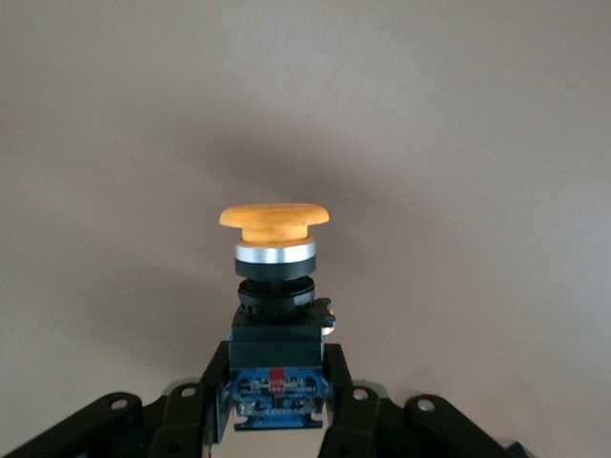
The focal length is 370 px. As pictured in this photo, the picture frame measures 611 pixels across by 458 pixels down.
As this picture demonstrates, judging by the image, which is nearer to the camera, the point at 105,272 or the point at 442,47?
the point at 442,47

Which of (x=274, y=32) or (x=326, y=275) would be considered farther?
(x=326, y=275)

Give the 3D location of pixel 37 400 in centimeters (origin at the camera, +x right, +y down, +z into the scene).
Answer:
(-30.7, 19.3, 41.6)

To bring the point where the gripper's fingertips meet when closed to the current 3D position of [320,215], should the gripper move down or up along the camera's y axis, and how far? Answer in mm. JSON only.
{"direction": "up", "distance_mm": 66}

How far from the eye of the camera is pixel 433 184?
1.107ft

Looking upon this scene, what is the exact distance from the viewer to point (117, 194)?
341mm

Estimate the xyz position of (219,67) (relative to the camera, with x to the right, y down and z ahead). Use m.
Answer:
(-0.074, -0.136, 0.306)

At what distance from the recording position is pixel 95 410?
0.106 meters

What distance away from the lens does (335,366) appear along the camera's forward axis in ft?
0.442

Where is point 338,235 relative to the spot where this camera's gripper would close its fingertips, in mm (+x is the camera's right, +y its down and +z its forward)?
(40, -55, 189)

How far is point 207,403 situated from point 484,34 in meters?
0.331

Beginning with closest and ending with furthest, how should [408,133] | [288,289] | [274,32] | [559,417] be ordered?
[288,289], [274,32], [408,133], [559,417]

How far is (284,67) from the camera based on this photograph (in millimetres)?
306

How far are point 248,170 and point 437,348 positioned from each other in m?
0.271

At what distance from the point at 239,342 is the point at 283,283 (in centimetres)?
2.5

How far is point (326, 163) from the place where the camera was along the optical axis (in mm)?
331

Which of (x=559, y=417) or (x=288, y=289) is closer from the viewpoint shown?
(x=288, y=289)

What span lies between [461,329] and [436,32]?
0.285 metres

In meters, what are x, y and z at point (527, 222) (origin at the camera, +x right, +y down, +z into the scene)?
(0.209, -0.007, 0.349)

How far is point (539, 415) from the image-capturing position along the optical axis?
42.3 cm

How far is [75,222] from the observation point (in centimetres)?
34.9

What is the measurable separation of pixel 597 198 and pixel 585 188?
0.054ft

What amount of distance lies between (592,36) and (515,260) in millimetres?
200

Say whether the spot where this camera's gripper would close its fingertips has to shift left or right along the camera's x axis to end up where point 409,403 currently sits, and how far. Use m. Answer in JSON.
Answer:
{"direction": "right", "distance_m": 0.042}

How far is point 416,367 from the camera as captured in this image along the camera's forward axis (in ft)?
1.317

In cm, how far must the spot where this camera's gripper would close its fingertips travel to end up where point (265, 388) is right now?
3.3

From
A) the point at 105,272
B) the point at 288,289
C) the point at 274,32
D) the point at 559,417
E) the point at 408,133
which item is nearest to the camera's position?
the point at 288,289
